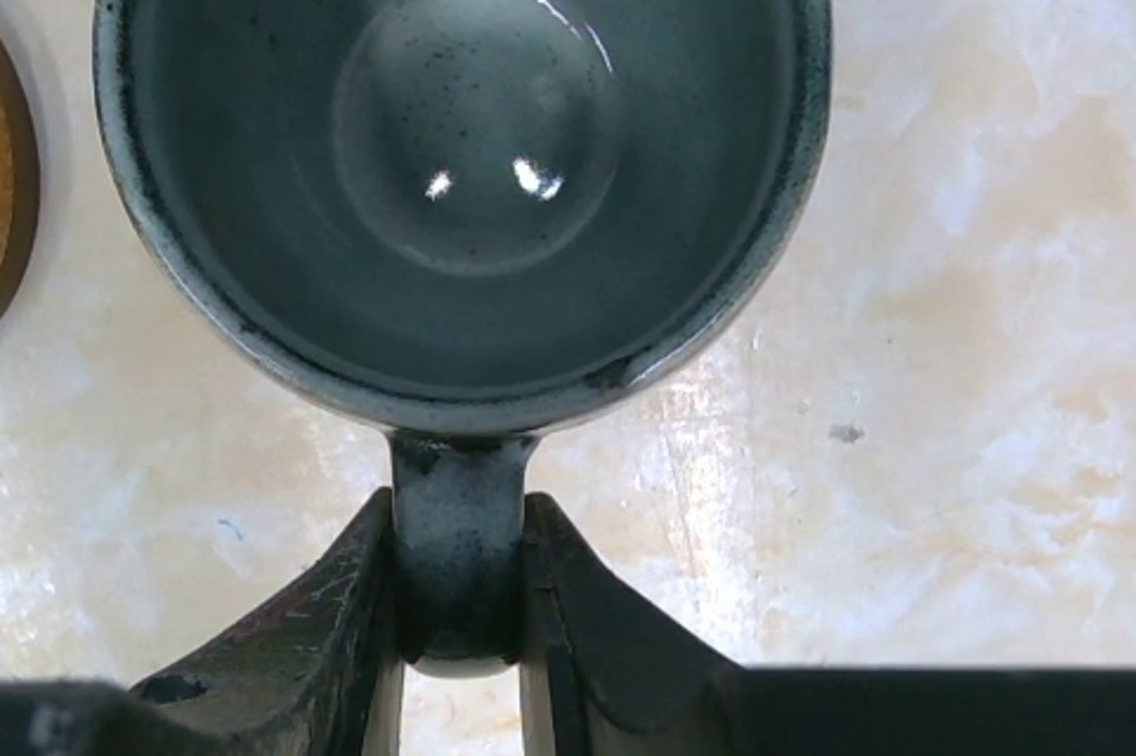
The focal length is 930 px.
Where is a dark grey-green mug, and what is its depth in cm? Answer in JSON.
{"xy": [461, 76], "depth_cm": 12.7}
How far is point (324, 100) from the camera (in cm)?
12.5
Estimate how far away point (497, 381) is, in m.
0.11
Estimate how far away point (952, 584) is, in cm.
21.1
